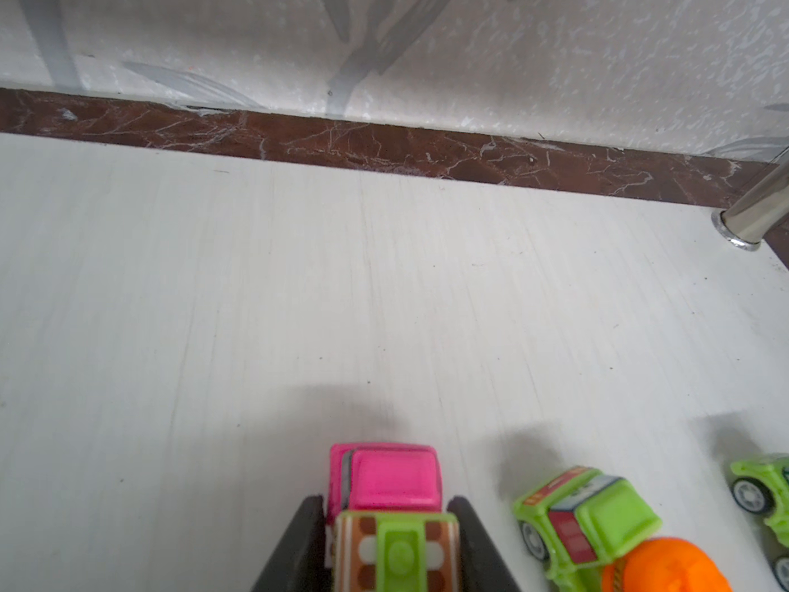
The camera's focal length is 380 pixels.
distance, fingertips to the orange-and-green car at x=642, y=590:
58 mm
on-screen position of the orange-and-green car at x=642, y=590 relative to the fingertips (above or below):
below
